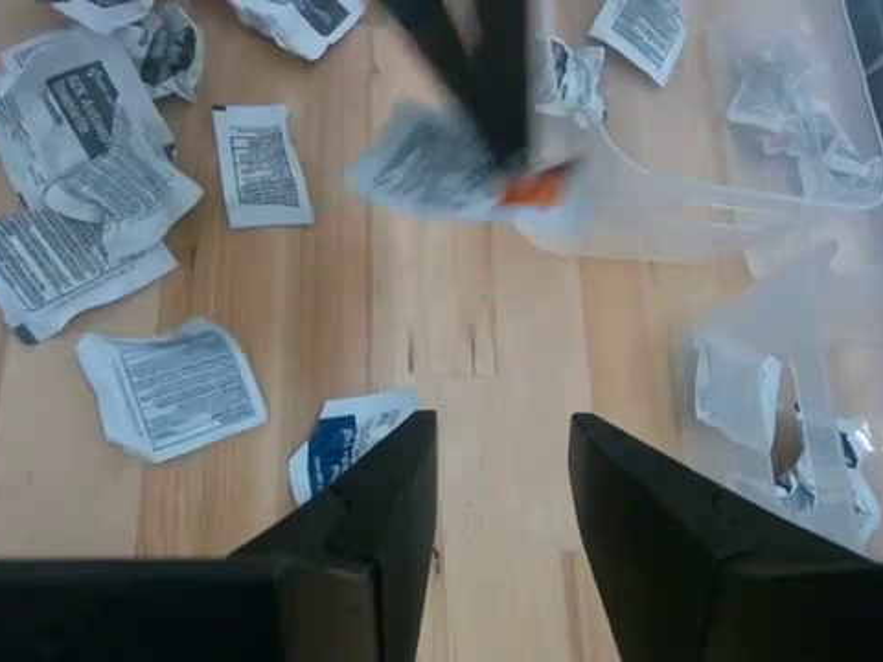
to point at the small packet at (32, 256) how must the gripper move in left right and up down -> left 148 millimetres, up 10 millimetres
Question for the scene: gripper goes 200 millimetres ahead in its facing direction — is the small packet at (32, 256) still beyond it? -> nope
Please give the horizontal and the vertical move that line up the jaws with the white-grey packet at (45, 107). -> left 152 millimetres, up 57 millimetres
The white printed packet at (179, 398) is to the right of the end effector, true? -> nope
Checking: how far is the white printed packet at (179, 398) from my camera right now? -> approx. 203 millimetres
